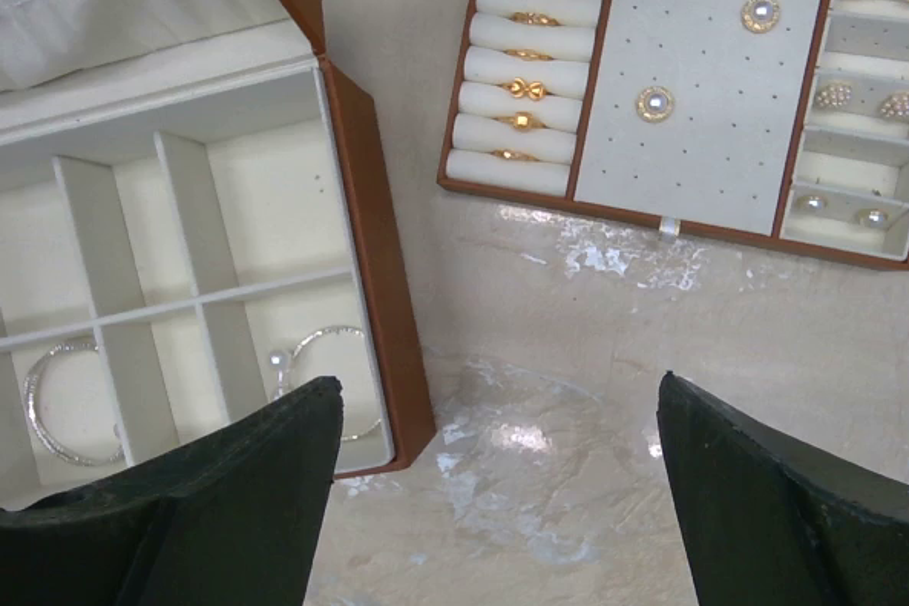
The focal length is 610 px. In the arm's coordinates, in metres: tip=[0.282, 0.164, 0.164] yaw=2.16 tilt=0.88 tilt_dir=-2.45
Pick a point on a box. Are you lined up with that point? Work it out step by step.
Box: at (799, 65)
Spot straight below the gripper: (539, 351)
Offset right in the image ≈ 0.114 m
Offset up in the image ≈ 0.124 m
Image right, in the arm's axes = (cos(yaw), sin(yaw)) = (cos(2.16), sin(2.16)) = (-0.556, 0.831)
Image up, in the arm's axes = (-sin(yaw), cos(yaw)) = (-0.831, -0.556)
Move = offset right * image right + offset up * image up = 0.114 * (-0.556, 0.831) + 0.124 * (-0.831, -0.556) = (-0.166, 0.026) m
Goal = tip + move = (0.282, 0.164) + (-0.166, 0.026) = (0.116, 0.190) m
Length of the move = sqrt((-0.166)^2 + 0.026^2) = 0.168 m
Lined up (within 0.02 m)? 0.168 >= 0.02, so no
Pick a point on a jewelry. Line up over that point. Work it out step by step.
Jewelry: at (32, 384)
Spot straight below the gripper: (539, 351)
Offset right in the image ≈ -0.277 m
Offset up in the image ≈ -0.019 m
Image right, in the arm's axes = (cos(yaw), sin(yaw)) = (cos(2.16), sin(2.16)) = (-0.556, 0.831)
Image up, in the arm's axes = (-sin(yaw), cos(yaw)) = (-0.831, -0.556)
Move = offset right * image right + offset up * image up = -0.277 * (-0.556, 0.831) + (-0.019) * (-0.831, -0.556) = (0.170, -0.220) m
Goal = tip + move = (0.282, 0.164) + (0.170, -0.220) = (0.452, -0.056) m
Length of the move = sqrt(0.170^2 + (-0.220)^2) = 0.278 m
Already lined up (within 0.02 m)? 0.278 >= 0.02, so no
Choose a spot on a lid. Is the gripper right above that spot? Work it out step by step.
Lid: at (111, 0)
Spot straight below the gripper: (539, 351)
Offset right in the image ≈ -0.145 m
Offset up in the image ≈ 0.131 m
Image right, in the arm's axes = (cos(yaw), sin(yaw)) = (cos(2.16), sin(2.16)) = (-0.556, 0.831)
Image up, in the arm's axes = (-sin(yaw), cos(yaw)) = (-0.831, -0.556)
Move = offset right * image right + offset up * image up = -0.145 * (-0.556, 0.831) + 0.131 * (-0.831, -0.556) = (-0.028, -0.193) m
Goal = tip + move = (0.282, 0.164) + (-0.028, -0.193) = (0.254, -0.029) m
Length of the move = sqrt((-0.028)^2 + (-0.193)^2) = 0.195 m
Lined up (within 0.02 m)? 0.195 >= 0.02, so no
